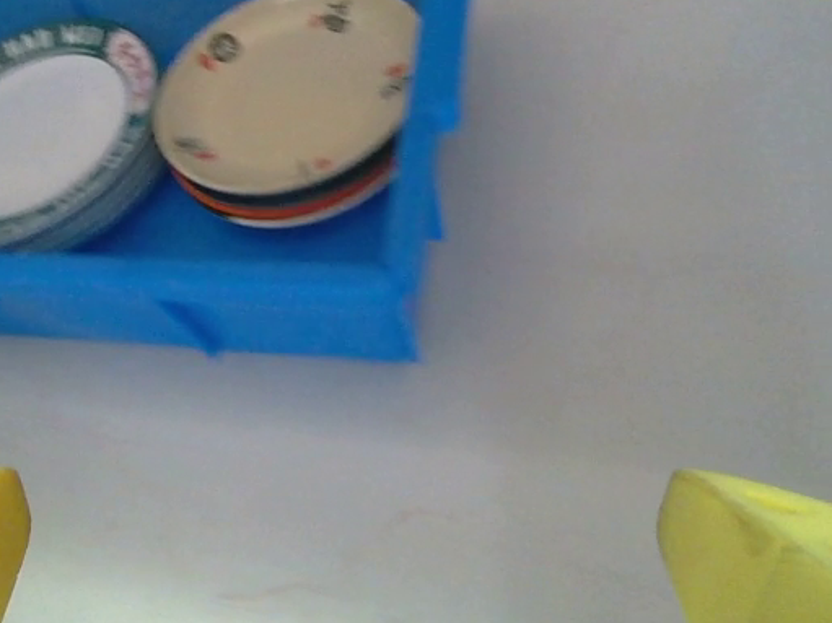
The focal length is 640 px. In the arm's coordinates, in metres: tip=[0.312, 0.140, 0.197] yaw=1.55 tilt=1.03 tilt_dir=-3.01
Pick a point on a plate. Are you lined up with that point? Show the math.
Plate: at (31, 127)
Spot straight below the gripper: (456, 600)
Error right in the picture ≈ -0.235 m
Error up in the picture ≈ 0.263 m
Picture right, in the arm's axes = (cos(yaw), sin(yaw)) = (cos(1.55), sin(1.55)) = (0.021, 1.000)
Picture up, in the arm's axes = (-sin(yaw), cos(yaw)) = (-1.000, 0.021)
Move = error right × picture right + error up × picture up = -0.235 × (0.021, 1.000) + 0.263 × (-1.000, 0.021) = (-0.268, -0.229) m
New position = tip + move = (0.312, 0.140) + (-0.268, -0.229) = (0.044, -0.089) m
Distance to move = √((-0.268)² + (-0.229)²) = 0.353 m
Lined up (within 0.02 m)? 0.353 ≥ 0.02, so no
